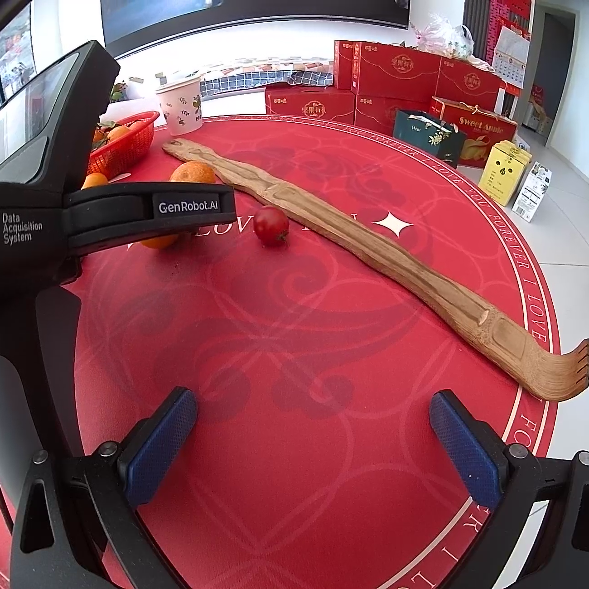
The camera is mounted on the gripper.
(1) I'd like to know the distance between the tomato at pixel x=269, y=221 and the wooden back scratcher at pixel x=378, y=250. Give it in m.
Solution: 0.064 metres.
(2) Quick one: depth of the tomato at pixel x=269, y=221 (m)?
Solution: 0.156 metres.
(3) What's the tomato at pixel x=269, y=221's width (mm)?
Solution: 21 millimetres.
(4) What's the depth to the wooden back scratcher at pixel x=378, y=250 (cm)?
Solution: 15.1 centimetres.
